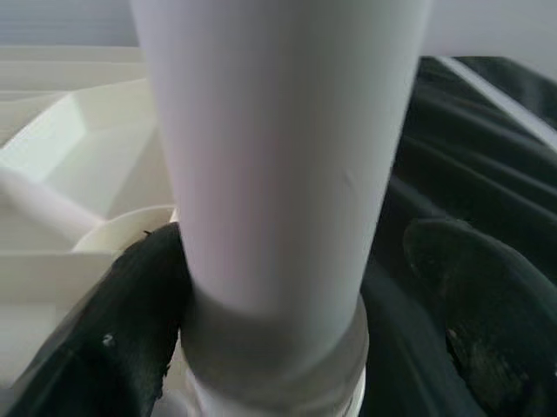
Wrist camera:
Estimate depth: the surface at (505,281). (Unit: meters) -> Roughly 0.066 m.
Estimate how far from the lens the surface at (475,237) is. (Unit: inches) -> It's roughly 3.1 in from the lens.
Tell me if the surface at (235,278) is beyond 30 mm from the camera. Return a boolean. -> True
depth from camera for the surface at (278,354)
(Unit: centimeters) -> It's roughly 6.9 cm from the lens.
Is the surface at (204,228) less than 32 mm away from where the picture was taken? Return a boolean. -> False
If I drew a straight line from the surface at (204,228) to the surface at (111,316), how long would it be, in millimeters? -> Somewhere around 22 mm.
